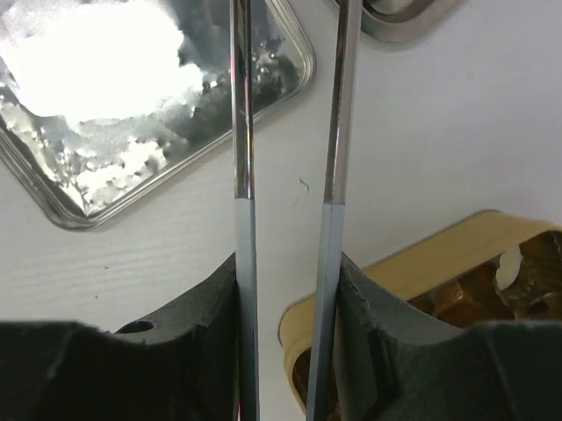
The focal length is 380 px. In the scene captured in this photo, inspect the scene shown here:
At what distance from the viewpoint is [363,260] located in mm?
257

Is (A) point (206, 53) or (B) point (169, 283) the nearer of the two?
(A) point (206, 53)

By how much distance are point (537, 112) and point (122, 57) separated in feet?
0.884

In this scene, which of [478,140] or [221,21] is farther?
[478,140]

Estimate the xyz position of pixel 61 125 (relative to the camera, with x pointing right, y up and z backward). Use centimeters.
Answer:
(-12.9, 5.0, -22.6)

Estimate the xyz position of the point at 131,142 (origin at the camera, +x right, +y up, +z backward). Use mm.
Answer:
(-90, 41, -230)

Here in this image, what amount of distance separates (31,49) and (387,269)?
0.247 m

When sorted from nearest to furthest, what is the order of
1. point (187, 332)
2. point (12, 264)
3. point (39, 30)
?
point (187, 332)
point (39, 30)
point (12, 264)

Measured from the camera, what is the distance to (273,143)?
0.240 metres

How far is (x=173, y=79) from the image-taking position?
0.227 metres

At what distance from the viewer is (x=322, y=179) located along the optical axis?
24.6cm

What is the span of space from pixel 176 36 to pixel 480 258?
0.214m

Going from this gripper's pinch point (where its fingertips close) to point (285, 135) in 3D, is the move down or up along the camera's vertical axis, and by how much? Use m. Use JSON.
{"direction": "up", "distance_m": 0.065}

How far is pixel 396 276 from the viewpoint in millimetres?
226

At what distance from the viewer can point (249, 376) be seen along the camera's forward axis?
108 millimetres

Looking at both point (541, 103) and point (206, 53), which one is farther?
point (541, 103)

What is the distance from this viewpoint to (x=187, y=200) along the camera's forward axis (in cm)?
24.1

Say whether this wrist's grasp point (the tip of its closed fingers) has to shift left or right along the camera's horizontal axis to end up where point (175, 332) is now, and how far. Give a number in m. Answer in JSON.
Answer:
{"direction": "left", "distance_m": 0.022}

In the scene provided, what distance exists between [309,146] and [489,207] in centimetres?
13.4

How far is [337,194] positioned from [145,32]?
7.06 inches

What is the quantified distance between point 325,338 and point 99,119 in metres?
0.193

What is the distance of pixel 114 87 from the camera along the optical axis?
8.84 inches

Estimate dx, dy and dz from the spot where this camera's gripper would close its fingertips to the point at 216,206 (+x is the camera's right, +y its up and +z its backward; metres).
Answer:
(-0.044, 0.020, -0.094)

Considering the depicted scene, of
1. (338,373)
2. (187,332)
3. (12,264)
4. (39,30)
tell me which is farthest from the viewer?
(12,264)

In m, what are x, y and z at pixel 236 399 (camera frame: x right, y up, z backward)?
(-0.012, -0.053, -0.106)

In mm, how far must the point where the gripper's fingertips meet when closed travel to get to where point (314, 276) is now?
112

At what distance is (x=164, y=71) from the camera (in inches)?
8.88
